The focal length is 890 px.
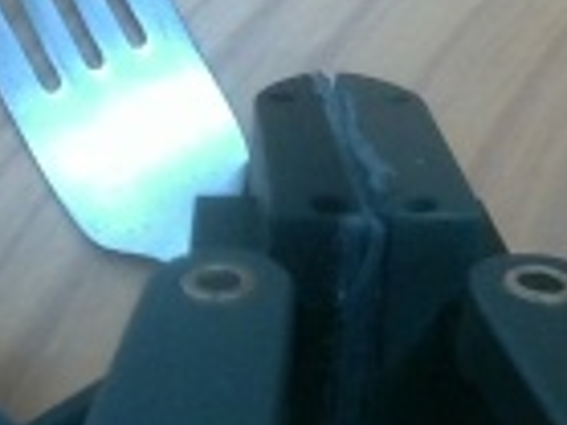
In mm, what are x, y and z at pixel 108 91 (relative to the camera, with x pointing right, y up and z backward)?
(-21, 15, -108)

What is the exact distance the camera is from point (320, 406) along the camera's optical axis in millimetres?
88

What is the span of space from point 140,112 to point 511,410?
0.195 ft

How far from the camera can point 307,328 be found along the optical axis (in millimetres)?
86

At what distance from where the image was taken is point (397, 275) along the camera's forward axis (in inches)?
3.26

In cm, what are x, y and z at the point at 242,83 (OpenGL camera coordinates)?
(-0.5, 1.6, -11.2)

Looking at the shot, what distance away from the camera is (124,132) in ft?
0.35

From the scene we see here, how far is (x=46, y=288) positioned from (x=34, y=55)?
29mm

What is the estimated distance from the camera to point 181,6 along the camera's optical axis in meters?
0.11

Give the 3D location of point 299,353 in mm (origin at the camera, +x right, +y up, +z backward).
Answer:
(2, -14, -87)

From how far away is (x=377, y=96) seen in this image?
0.338ft

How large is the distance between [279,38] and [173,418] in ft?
0.21

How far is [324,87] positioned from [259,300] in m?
0.04

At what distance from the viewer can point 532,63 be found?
11.8 cm

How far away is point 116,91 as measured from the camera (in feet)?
0.36

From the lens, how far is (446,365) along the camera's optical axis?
0.09m
